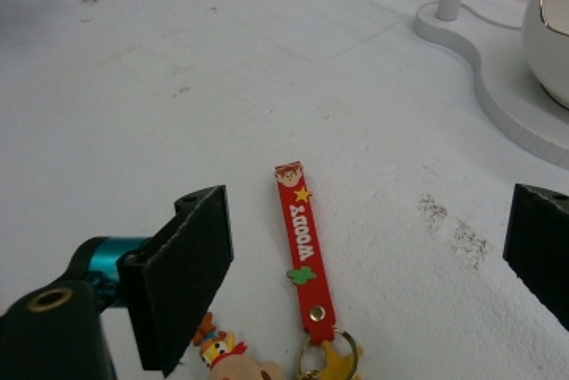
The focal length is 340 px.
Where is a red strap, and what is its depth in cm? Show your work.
Position in the image: (307, 276)
Endpoints: (285, 166), (320, 341)
Apparent span = sqrt((320 - 285)^2 + (341 - 166)^2) = 178 px
Physical span: about 10.2 cm
Depth = focal length * physical span / apparent span = 340 * 10.2 / 178 = 19.5 cm
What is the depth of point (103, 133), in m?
0.257
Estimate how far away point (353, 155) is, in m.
0.238
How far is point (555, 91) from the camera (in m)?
0.232
